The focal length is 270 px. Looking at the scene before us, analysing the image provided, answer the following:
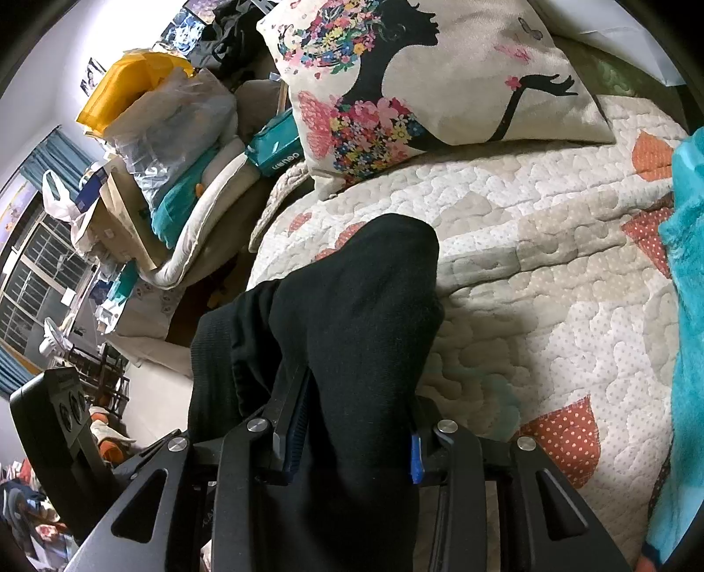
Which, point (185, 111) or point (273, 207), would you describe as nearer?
point (273, 207)

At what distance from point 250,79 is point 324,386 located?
965 mm

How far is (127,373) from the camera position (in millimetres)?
1890

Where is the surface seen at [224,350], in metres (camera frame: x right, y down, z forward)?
(-0.080, 0.031, 0.159)

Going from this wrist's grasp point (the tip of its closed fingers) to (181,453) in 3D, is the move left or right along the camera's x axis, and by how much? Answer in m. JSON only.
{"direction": "left", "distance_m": 0.051}

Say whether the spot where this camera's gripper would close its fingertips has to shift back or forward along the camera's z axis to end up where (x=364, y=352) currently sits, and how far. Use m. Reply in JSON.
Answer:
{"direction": "back", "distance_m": 0.027}

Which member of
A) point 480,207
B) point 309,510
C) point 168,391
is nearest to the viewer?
point 309,510

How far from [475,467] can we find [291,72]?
1.329 feet

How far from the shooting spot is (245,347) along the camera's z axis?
15.5 centimetres

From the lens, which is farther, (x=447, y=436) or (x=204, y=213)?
(x=204, y=213)

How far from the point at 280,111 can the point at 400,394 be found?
0.705 meters

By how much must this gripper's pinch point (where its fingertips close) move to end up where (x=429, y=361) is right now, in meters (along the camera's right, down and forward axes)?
(0.055, 0.005, 0.052)

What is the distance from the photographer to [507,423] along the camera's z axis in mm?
132

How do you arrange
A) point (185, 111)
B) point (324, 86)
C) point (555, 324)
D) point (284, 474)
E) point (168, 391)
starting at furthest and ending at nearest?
point (168, 391) > point (185, 111) > point (324, 86) > point (555, 324) > point (284, 474)

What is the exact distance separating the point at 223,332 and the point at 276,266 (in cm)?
19.4

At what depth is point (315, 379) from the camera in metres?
0.112

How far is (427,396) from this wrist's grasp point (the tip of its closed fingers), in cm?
7.3

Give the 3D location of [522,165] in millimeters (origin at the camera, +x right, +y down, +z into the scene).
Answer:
(163, -128, 191)

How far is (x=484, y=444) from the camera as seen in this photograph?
0.071 m

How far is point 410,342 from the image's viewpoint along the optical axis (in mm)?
98

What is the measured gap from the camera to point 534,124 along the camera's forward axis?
0.535ft

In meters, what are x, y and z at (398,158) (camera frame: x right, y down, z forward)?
(0.056, -0.162, 0.272)

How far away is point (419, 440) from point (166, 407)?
5.171 ft

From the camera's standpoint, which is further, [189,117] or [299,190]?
[189,117]

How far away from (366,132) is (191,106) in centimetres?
62.6

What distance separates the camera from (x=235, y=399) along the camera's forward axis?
0.154m

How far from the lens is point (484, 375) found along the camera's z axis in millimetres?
154
